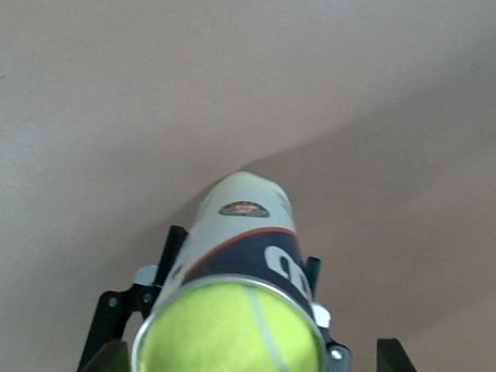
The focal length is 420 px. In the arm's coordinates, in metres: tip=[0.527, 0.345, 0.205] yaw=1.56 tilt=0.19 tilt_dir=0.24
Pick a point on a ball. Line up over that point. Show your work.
Ball: at (231, 367)
Where the gripper would land: (254, 347)
Offset right in the picture ≈ -0.008 m
Offset up in the picture ≈ 0.004 m
Picture right, in the arm's axes = (cos(yaw), sin(yaw)) = (cos(1.56), sin(1.56)) = (0.011, 1.000)
Picture up, in the arm's axes = (-sin(yaw), cos(yaw)) = (-1.000, 0.011)
Move = offset right · picture right + offset up · picture up = -0.008 · (0.011, 1.000) + 0.004 · (-1.000, 0.011) = (-0.004, -0.008) m
Target = tip + move = (0.527, 0.345) + (-0.004, -0.008) = (0.523, 0.337) m
Length of the move = √((-0.004)² + (-0.008)²) = 0.009 m
Lined up already (within 0.02 m)? 0.009 < 0.02, so yes
